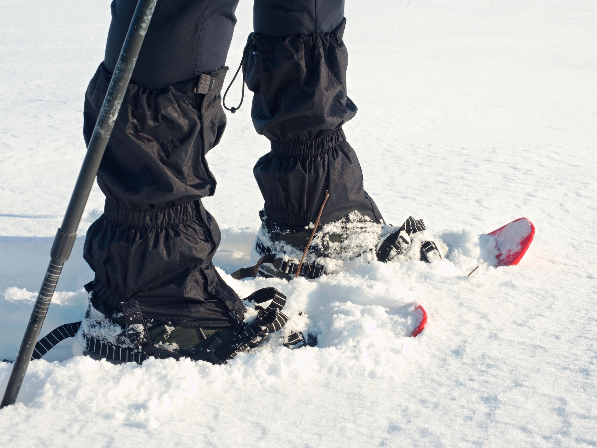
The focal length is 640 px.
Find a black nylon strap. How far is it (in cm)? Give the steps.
Position in the image: (54, 338)
Opposite edges: (31, 356), (80, 322)
Size in the image = sqrt((80 - 31)**2 + (356 - 322)**2) = 60 px
Real size ~ 9.5 cm
Depth = focal length * real size / size in the image = 640 * 9.5 / 60 = 101.3 cm
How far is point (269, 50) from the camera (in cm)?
115.1
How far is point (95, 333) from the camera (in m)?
1.003
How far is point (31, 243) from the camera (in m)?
1.399
